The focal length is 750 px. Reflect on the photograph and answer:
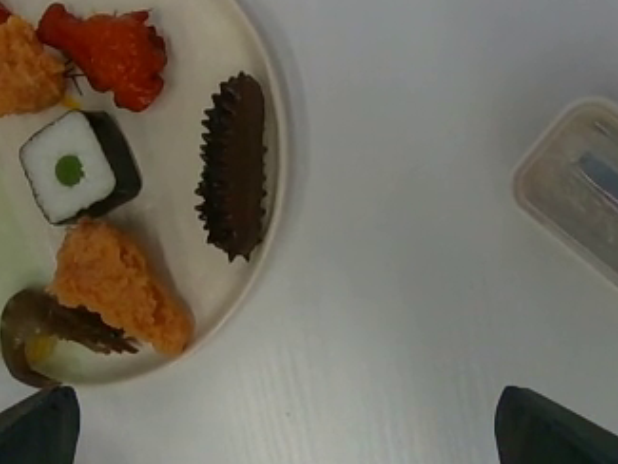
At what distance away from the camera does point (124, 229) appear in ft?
1.126

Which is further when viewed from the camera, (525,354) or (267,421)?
(267,421)

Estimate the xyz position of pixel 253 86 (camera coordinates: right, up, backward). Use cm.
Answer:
(-2.3, 5.9, -31.2)

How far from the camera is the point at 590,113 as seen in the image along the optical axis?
292 millimetres

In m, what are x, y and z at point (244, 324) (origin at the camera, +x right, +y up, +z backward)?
(-0.029, -0.042, -0.335)

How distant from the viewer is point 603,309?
0.292 metres

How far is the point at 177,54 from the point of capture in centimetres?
33.8

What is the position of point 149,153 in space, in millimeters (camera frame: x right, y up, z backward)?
(-73, 35, -341)

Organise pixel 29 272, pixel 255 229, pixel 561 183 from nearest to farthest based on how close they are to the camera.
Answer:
1. pixel 561 183
2. pixel 255 229
3. pixel 29 272

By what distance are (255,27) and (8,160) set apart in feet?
0.454

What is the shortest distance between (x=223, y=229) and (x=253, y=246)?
16 millimetres

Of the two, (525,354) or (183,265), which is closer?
(525,354)

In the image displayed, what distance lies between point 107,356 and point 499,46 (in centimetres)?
22.0

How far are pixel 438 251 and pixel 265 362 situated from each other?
3.60 inches

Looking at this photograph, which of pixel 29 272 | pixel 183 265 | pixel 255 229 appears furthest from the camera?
pixel 29 272

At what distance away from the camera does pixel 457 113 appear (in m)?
0.309

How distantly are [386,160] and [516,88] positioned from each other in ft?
0.191

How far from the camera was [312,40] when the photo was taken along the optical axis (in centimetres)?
32.8

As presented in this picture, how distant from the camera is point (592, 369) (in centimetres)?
29.2

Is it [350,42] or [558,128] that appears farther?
[350,42]

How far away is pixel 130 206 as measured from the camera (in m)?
0.343

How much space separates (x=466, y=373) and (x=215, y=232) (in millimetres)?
119

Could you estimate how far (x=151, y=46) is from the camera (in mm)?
323
